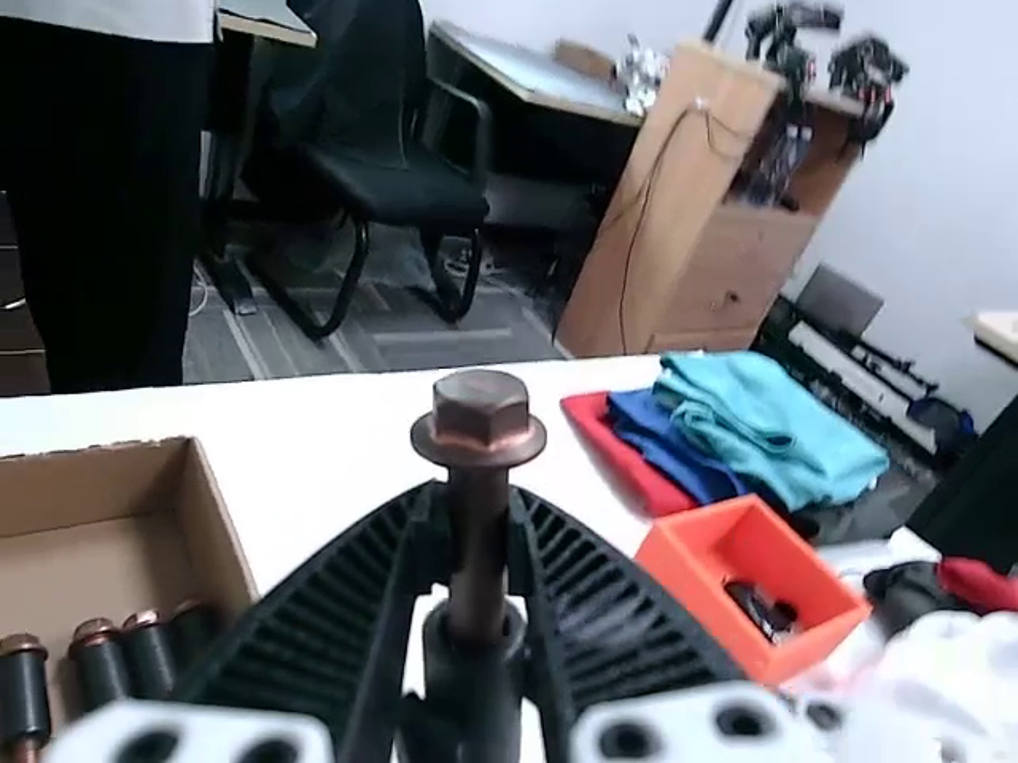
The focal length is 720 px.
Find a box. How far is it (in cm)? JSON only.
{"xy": [708, 547], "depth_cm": 49.5}
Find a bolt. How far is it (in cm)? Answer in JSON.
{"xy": [479, 433], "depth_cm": 11.0}
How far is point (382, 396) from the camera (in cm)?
52.1
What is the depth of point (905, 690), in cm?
39.8
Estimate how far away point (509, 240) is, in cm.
259.9
